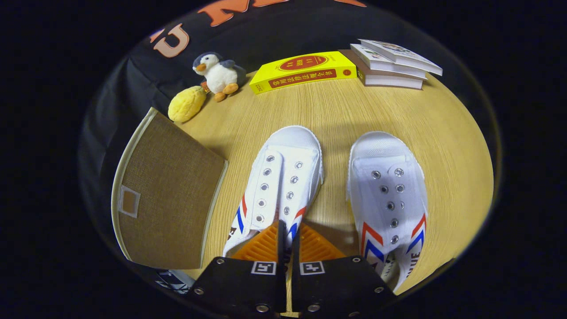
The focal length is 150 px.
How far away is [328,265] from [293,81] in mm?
378

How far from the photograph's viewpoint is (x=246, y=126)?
27.8 cm

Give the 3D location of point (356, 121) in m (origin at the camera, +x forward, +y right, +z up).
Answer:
(0.202, 0.108, 0.080)

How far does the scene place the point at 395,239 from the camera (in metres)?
0.078

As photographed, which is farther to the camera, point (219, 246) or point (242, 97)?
point (242, 97)

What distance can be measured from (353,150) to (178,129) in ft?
0.719

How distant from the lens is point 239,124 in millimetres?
293

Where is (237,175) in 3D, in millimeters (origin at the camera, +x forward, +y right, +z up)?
(223, -81, -19)

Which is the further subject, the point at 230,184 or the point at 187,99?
the point at 187,99

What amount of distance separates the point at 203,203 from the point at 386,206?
238 mm

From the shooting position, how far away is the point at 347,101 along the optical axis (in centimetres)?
22.9

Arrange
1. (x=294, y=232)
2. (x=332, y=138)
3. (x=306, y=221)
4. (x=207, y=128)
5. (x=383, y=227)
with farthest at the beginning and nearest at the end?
(x=207, y=128)
(x=332, y=138)
(x=306, y=221)
(x=294, y=232)
(x=383, y=227)

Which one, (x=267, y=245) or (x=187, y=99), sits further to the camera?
(x=187, y=99)

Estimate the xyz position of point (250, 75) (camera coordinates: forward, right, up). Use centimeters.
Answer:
(44.9, -14.7, 40.0)

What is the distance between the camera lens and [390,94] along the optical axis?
0.207m

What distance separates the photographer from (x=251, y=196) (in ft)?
0.481

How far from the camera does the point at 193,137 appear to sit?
348 millimetres

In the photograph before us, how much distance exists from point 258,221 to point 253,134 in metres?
0.184

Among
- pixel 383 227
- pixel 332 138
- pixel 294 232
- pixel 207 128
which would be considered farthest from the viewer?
pixel 207 128

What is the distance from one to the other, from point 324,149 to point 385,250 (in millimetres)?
160

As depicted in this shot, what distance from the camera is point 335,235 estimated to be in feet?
0.445

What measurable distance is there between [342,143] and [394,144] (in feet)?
0.257

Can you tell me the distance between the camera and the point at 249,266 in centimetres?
6.2
